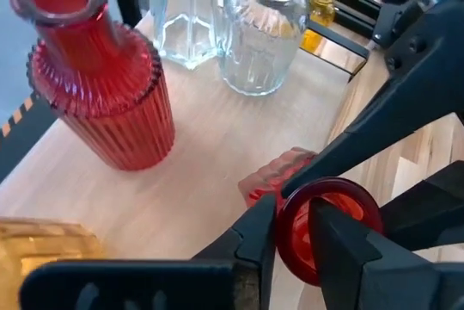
Query: Hit the ribbed red tumbler-shaped vase at (94, 69) sideways toward the nearest side edge of the frame. Which way is that, left or right?
Result: left
Query: If you stood in front of the camera, facing it, which way, right or left, would you turn your head to look straight at the ribbed red tumbler-shaped vase at (94, 69)?
Result: right
